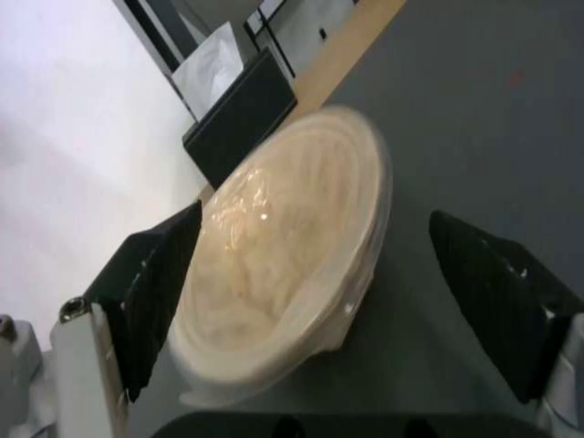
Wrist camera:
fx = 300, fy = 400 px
Q: Give the depth of the bowl at pixel (285, 243) relative to the camera.
1. 0.437 m 2. 0.232 m
A: 2.
Q: For the spot at pixel (552, 62) and the spot at pixel (552, 233), whose distance to the camera is larger?
1. the spot at pixel (552, 233) 2. the spot at pixel (552, 62)
A: 2.
Q: depth from camera for the spot at pixel (247, 36)
1. 1.387 m 2. 2.386 m 3. 0.806 m 4. 0.468 m
A: 2.
Q: Of the spot at pixel (525, 345) and the spot at pixel (545, 129), which sits deeper in the scene?
1. the spot at pixel (545, 129) 2. the spot at pixel (525, 345)
A: 1.
